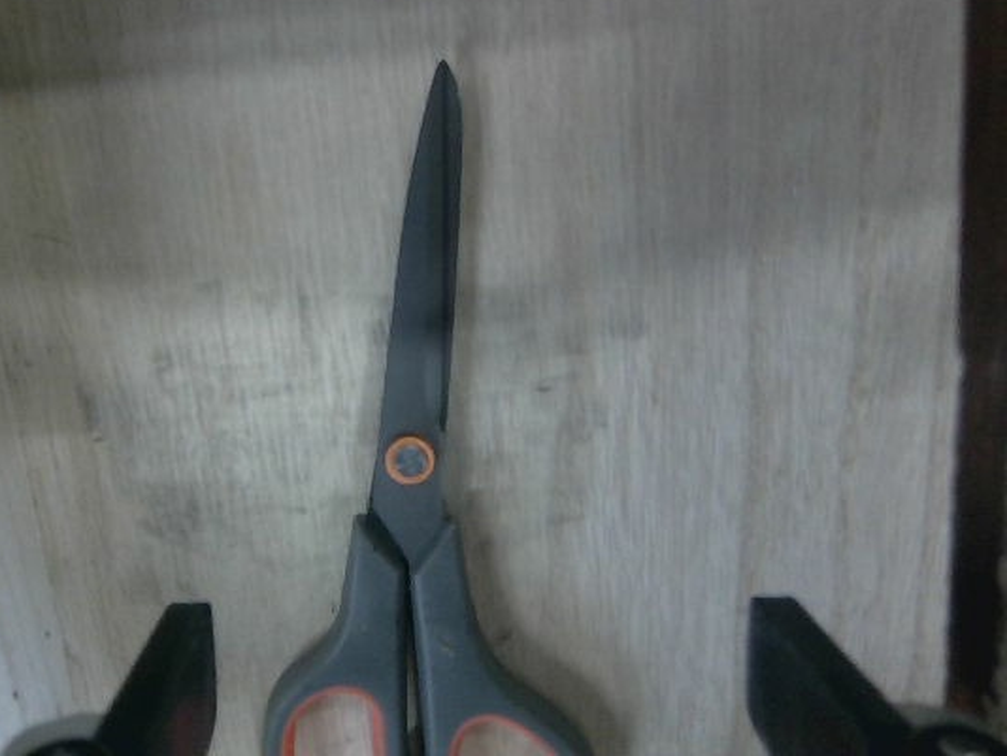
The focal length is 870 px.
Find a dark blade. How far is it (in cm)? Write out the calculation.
Pixel: (423, 317)
Opposite edges: (403, 547), (434, 75)
Size in pixels = √((434 − 403)² + (547 − 75)²) = 473 px
Physical size ≈ 10.0 cm
Distance from the camera = focal length × physical size ÷ size in pixels = 870 × 10.0 ÷ 473 = 18.4 cm
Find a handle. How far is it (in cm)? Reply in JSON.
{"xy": [359, 660], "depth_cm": 19.6}
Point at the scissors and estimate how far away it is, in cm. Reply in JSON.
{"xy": [406, 600], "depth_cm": 19.5}
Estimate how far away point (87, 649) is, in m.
0.205
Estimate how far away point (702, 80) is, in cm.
17.4
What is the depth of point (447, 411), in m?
0.191
